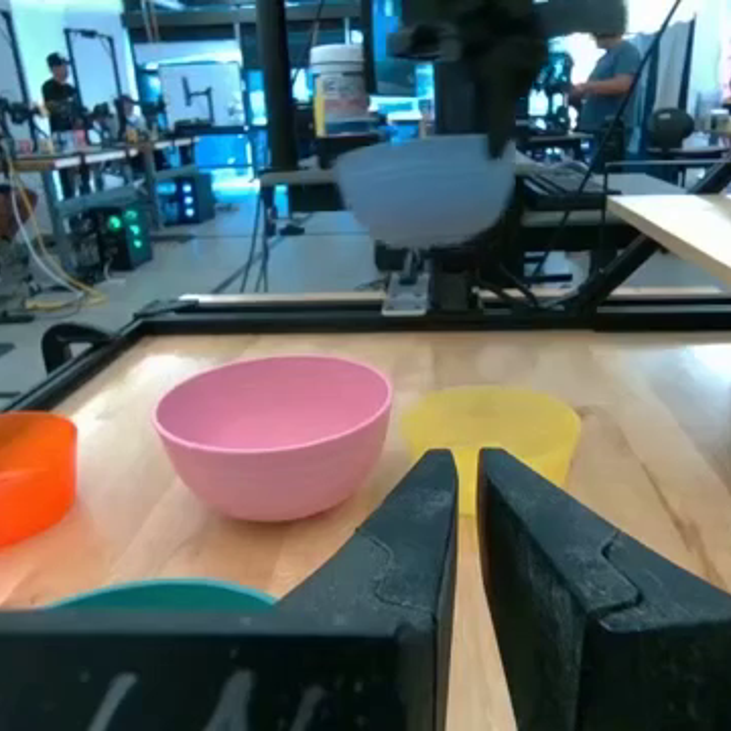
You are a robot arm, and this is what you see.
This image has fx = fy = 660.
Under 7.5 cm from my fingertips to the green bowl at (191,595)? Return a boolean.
False

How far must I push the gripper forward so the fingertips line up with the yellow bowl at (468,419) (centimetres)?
34.6 cm.

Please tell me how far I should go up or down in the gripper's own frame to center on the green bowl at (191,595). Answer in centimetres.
Down by 11.0 cm.

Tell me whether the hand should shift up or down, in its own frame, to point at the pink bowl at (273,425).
Down.

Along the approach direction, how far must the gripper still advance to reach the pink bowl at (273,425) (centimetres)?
33.6 cm.

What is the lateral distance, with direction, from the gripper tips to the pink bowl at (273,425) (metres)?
Left by 0.108 m.

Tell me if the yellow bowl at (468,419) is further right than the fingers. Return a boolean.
True

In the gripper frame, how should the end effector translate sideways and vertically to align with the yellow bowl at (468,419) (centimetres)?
Right by 3.3 cm, down by 14.1 cm.

